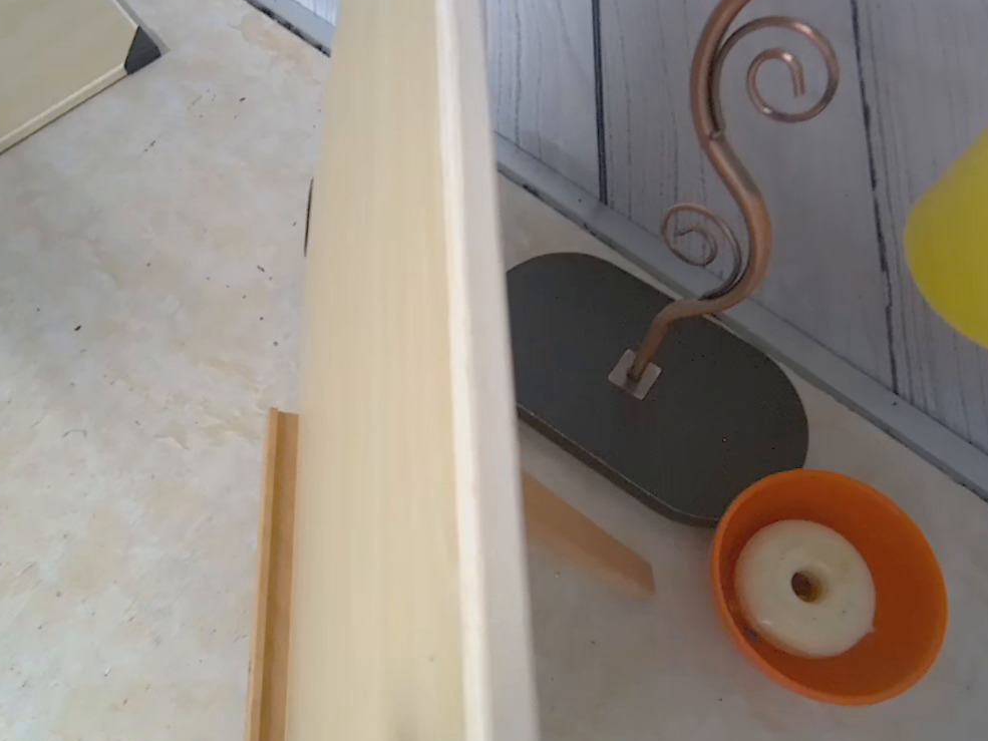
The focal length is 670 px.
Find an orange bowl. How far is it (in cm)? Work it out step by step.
Location: (907, 624)
Edge pixels: (753, 663), (904, 513)
Size in the image = sqrt((904 - 753)^2 + (663 - 513)^2) = 213 px
Physical size: about 10.5 cm
Distance = focal length * physical size / size in the image = 670 * 10.5 / 213 = 33.0 cm
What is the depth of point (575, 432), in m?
0.418
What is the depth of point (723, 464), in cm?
40.2
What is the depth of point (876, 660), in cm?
34.1
